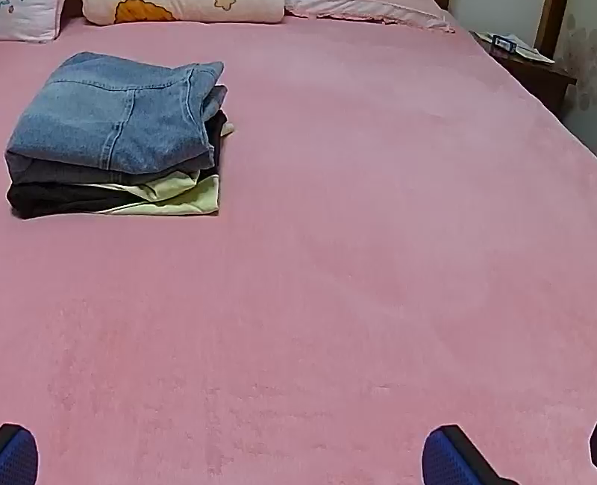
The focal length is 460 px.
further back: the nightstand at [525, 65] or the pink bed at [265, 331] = nightstand
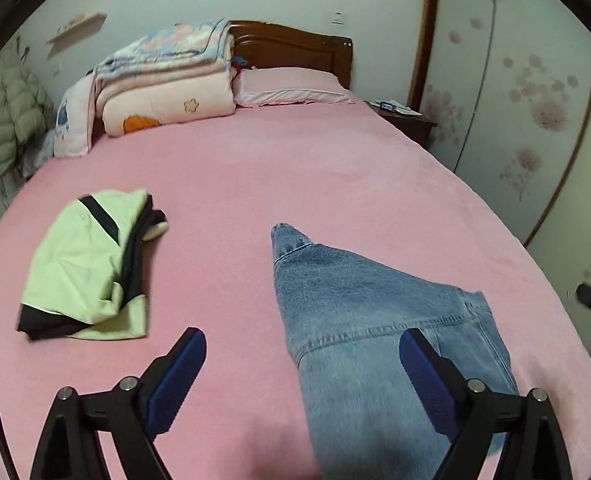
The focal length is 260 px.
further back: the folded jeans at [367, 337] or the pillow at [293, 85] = pillow
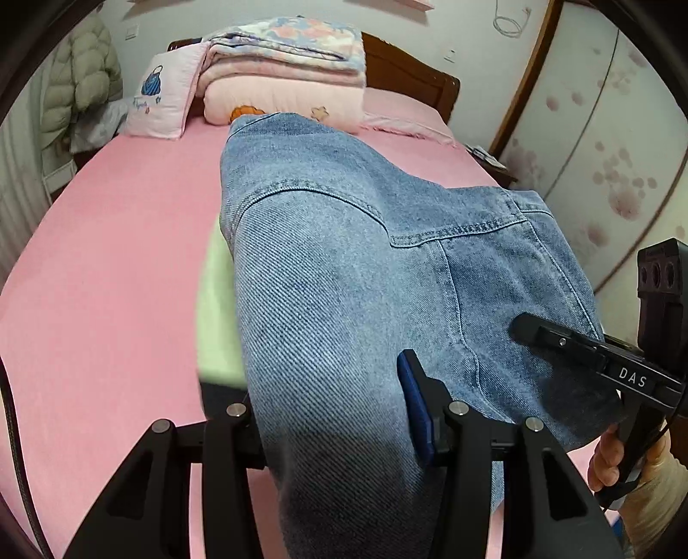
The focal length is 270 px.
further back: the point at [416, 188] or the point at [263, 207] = point at [416, 188]
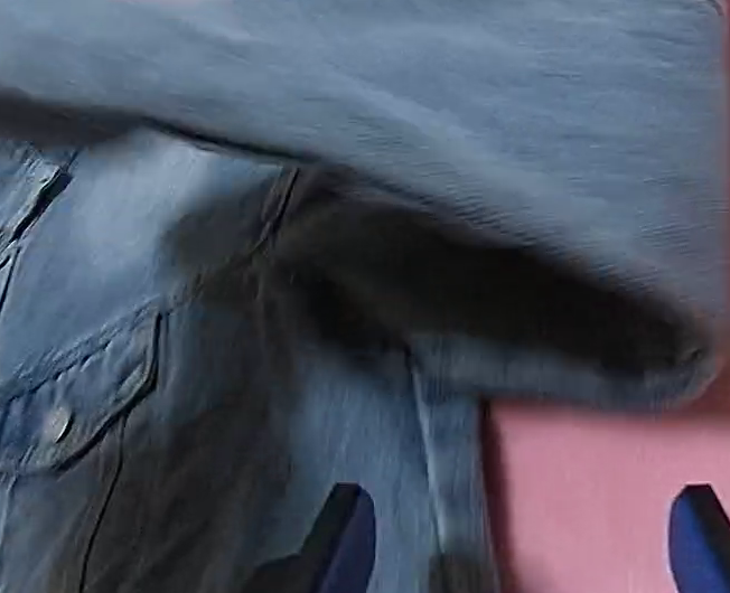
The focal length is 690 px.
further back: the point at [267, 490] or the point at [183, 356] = point at [183, 356]
